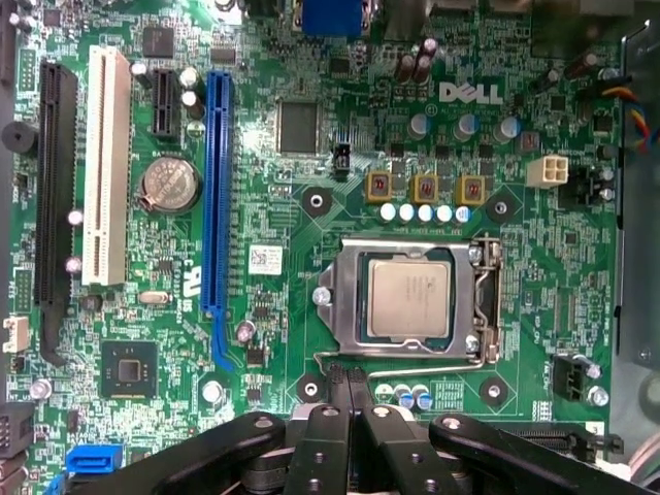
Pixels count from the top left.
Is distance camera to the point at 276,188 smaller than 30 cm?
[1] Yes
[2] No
[1]
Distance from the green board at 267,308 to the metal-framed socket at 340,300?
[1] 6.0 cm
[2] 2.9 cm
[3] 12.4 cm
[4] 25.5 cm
[2]
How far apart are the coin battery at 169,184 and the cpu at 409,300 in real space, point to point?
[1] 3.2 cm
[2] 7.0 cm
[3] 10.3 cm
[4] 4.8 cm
[3]
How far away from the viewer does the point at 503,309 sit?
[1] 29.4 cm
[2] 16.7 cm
[2]
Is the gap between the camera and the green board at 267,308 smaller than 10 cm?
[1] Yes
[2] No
[2]
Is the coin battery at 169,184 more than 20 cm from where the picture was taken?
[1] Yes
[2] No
[2]
